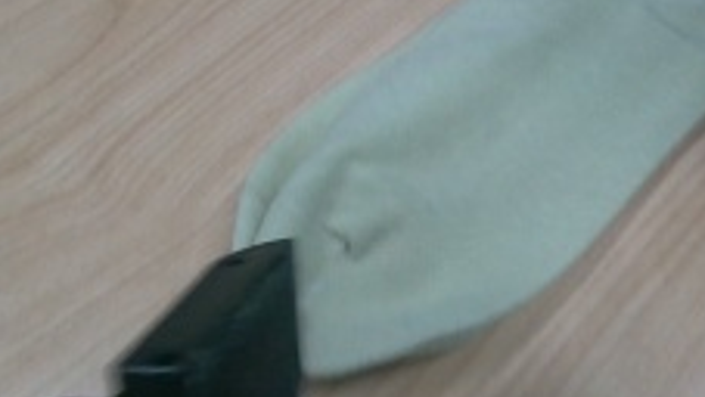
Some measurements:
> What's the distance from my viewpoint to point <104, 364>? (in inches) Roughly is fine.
Around 6 in.
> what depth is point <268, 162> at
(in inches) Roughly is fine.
7 in or so.
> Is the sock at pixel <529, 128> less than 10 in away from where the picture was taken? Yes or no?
yes
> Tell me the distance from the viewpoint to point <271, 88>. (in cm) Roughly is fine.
Point <271, 88> sits about 20 cm away.
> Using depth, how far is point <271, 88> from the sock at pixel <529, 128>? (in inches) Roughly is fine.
About 3 in, straight-line.
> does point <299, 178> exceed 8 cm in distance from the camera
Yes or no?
yes
